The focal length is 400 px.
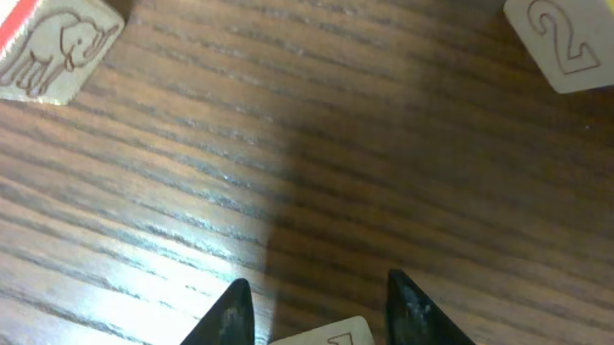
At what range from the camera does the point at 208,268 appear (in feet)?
0.359

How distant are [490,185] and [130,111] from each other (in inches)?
3.92

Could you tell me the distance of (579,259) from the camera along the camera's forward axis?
0.358 feet

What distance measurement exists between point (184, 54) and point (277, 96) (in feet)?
0.090

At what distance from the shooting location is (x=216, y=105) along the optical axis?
10.6cm

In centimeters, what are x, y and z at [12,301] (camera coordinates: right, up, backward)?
(-8.2, -3.6, -11.0)

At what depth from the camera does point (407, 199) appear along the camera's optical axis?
0.108 metres

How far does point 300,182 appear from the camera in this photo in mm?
108

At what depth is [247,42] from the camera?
0.105 meters

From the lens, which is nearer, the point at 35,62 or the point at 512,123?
the point at 35,62

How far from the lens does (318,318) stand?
110 mm

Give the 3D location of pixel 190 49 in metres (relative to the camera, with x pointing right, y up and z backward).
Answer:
(-0.031, 0.033, -0.105)

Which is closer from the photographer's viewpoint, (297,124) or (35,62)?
(35,62)

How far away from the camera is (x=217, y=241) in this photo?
10.9 cm

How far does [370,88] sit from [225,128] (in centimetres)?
4.0

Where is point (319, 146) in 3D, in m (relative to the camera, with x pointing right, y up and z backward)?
(0.003, 0.007, -0.107)

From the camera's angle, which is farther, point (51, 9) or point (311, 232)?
point (311, 232)

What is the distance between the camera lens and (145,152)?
10.7cm

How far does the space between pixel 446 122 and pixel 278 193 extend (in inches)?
1.94

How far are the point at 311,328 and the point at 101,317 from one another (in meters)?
0.058

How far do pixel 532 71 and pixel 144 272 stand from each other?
0.119 metres
